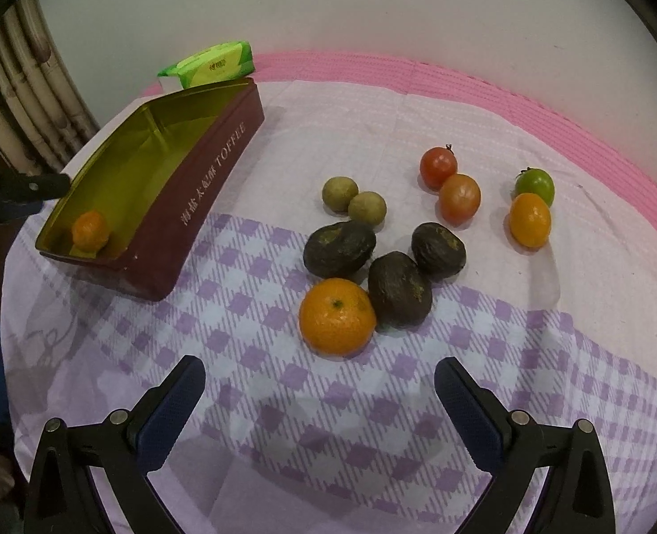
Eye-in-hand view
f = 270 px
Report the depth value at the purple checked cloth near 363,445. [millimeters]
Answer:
117
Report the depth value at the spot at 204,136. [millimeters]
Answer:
175
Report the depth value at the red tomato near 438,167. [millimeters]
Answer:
179
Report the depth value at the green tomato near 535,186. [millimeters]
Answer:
161
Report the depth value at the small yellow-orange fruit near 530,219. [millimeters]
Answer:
149
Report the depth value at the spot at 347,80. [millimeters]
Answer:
311
